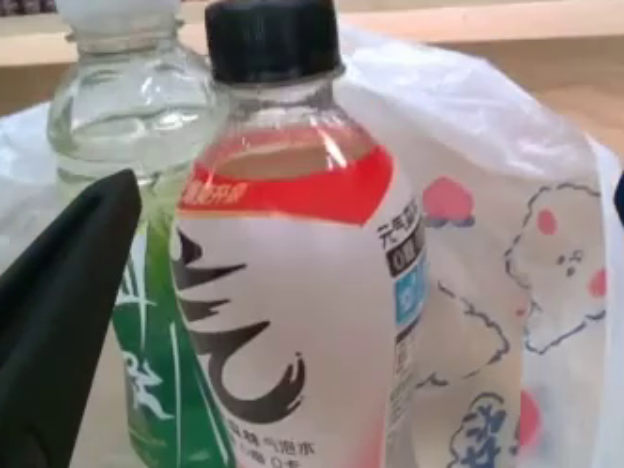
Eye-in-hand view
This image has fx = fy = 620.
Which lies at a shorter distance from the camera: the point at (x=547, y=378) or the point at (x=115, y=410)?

The point at (x=547, y=378) is closest.

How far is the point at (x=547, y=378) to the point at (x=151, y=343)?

5.8in

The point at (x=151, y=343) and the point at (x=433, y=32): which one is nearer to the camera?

Closer: the point at (x=151, y=343)

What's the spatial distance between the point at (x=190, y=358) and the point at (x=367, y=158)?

~5.2in

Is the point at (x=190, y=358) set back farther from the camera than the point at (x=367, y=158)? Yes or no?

yes

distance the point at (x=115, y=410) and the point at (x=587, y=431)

Best guess: 7.8in.

